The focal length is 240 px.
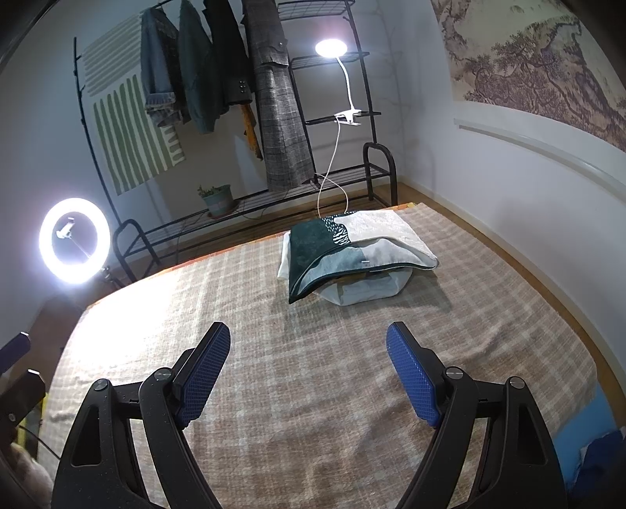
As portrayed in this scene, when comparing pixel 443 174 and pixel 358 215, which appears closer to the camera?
pixel 358 215

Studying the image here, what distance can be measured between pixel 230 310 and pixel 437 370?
397 mm

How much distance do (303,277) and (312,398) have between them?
191 millimetres

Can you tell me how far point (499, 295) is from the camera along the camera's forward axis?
309mm

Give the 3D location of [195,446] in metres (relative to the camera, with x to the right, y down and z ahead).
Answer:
(-0.145, 0.239, 0.216)

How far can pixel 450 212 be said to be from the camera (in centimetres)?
114.5

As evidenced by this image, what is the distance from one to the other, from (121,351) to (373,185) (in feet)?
5.23

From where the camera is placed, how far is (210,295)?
0.46 m

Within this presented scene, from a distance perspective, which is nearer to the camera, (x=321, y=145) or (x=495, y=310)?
(x=495, y=310)

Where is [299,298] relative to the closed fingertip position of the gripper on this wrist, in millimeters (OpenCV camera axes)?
(-15, 22, 247)

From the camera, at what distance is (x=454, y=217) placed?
1091 millimetres

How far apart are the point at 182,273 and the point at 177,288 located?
6.0 centimetres

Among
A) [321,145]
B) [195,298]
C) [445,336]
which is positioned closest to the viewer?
[445,336]

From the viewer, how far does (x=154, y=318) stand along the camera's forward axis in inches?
17.36

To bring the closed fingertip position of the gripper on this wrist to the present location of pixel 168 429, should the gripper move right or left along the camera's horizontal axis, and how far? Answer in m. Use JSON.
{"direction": "left", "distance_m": 0.041}

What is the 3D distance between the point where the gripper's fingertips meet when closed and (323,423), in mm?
181

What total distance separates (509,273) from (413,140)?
1.25 metres

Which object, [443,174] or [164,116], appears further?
[443,174]

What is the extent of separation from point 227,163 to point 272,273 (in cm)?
113.8

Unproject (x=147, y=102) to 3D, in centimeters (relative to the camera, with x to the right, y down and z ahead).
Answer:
(-57.0, -56.5, 57.4)

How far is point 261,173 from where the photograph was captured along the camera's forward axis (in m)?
1.42

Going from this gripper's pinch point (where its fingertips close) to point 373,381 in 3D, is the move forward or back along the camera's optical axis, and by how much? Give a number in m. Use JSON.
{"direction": "forward", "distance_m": 0.132}

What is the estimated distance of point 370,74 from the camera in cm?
112.7

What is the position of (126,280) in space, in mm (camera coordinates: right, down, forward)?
(-1177, 124, 1243)

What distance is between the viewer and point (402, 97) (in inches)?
45.78

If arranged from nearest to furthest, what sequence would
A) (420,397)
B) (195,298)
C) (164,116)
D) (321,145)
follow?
(420,397) < (195,298) < (164,116) < (321,145)

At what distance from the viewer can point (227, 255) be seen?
23.04 inches
